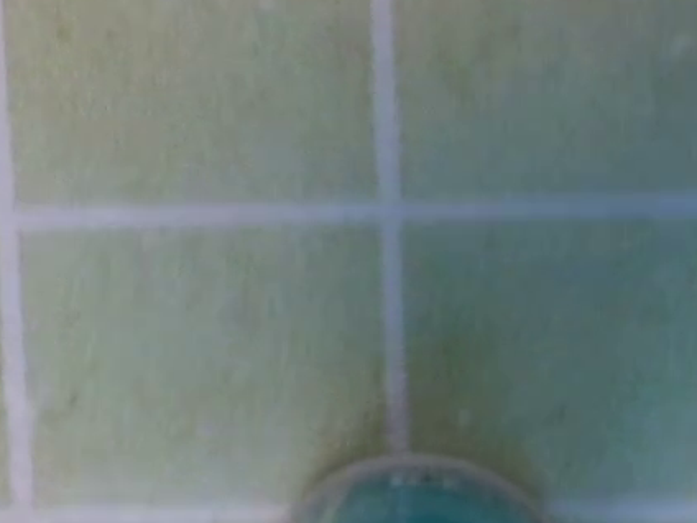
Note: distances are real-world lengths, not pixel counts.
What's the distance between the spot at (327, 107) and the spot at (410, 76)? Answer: In the real scene, the spot at (327, 107) and the spot at (410, 76) are separated by 0.011m, point to point.
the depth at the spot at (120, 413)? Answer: The depth of the spot at (120, 413) is 0.187m.
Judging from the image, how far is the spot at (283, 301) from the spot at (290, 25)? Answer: Taking depth into account, the spot at (283, 301) and the spot at (290, 25) are 0.034m apart.
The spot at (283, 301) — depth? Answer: In camera coordinates, the spot at (283, 301) has a depth of 0.185m.
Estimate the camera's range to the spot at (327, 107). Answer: The spot at (327, 107) lies at roughly 0.184m from the camera.
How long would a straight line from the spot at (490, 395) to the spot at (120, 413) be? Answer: Taking depth into account, the spot at (490, 395) and the spot at (120, 413) are 0.047m apart.
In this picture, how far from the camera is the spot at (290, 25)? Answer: The camera is separated from the spot at (290, 25) by 0.184m.
